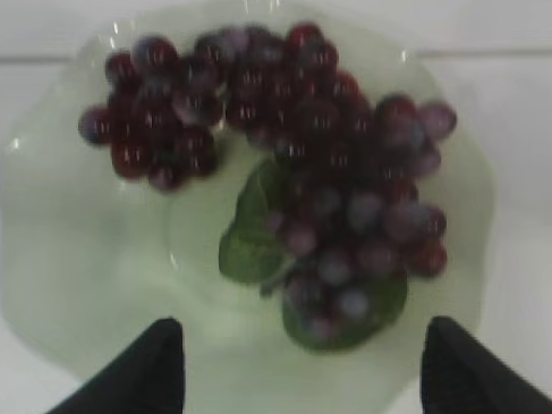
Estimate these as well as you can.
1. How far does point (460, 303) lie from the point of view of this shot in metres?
0.298m
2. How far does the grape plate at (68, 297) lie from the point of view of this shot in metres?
0.280m
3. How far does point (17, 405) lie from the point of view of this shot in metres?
0.271m
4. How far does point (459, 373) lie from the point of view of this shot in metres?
0.095m
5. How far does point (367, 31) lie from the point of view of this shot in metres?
0.337m
